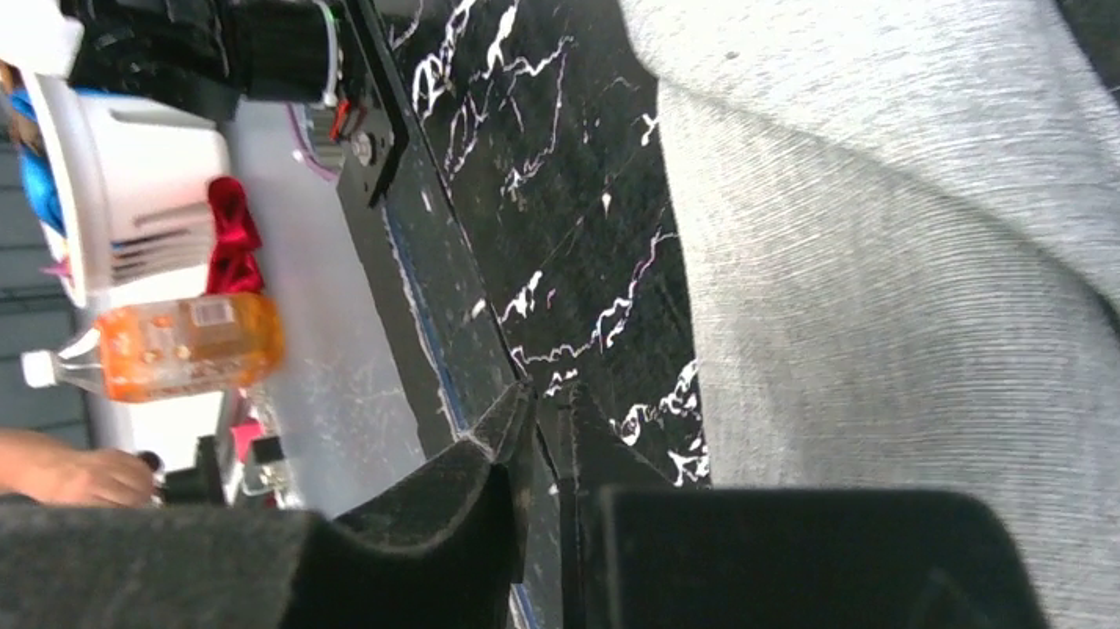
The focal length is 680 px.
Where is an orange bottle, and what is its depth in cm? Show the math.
Pixel: (182, 347)
Endpoints: (146, 305), (160, 398)
Span in pixels = √((160 − 146)² + (398 − 305)²) = 94 px
Actual span ≈ 8.5 cm
Distance = focal length × actual span ÷ span in pixels = 680 × 8.5 ÷ 94 = 61.5 cm
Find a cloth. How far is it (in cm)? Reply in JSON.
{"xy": [967, 276], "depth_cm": 12.0}
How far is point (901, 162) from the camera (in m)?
0.113
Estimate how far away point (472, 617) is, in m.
0.067
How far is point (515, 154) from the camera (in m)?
0.290
